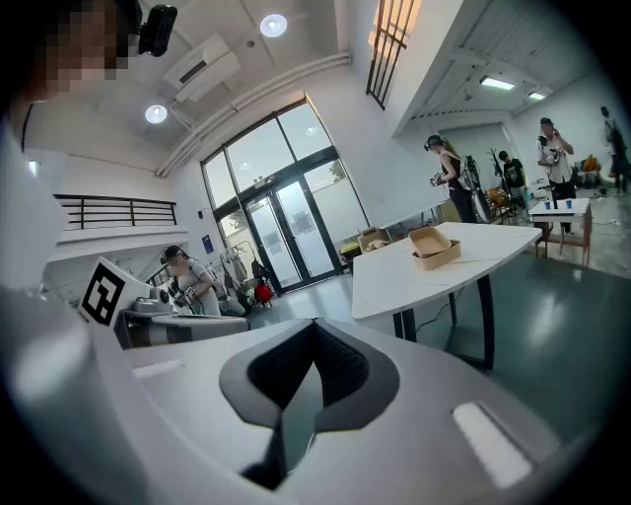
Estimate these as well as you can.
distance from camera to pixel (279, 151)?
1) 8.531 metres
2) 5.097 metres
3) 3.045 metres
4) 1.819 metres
3)
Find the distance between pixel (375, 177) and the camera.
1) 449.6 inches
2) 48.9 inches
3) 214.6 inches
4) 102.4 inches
4)
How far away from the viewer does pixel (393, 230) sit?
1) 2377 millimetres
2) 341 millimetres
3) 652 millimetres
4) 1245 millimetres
1)
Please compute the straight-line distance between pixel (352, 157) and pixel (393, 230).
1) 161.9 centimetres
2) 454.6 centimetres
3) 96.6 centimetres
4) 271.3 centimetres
1)
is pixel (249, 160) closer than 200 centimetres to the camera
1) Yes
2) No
2)
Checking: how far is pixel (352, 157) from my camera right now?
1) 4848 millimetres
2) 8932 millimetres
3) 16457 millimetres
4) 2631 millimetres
4)
